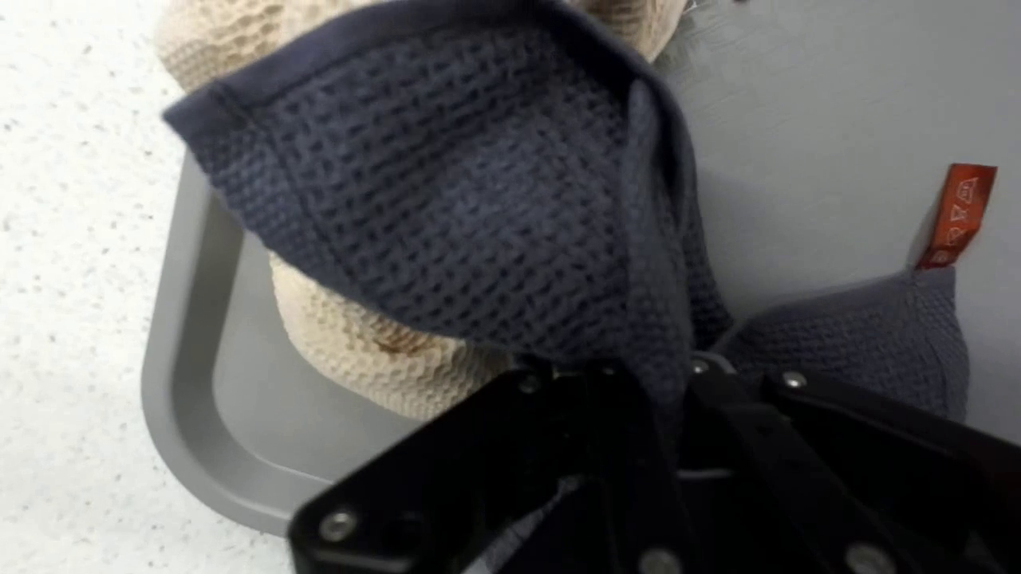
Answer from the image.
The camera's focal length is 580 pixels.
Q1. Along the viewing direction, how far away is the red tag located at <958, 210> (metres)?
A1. Approximately 0.212 m.

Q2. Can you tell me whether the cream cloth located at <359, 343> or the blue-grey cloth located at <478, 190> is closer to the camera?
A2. The blue-grey cloth, it seems.

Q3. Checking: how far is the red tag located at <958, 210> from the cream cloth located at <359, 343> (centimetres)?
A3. Just about 21.8 cm.

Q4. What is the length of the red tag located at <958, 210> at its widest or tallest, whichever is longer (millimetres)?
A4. About 39 mm, I think.

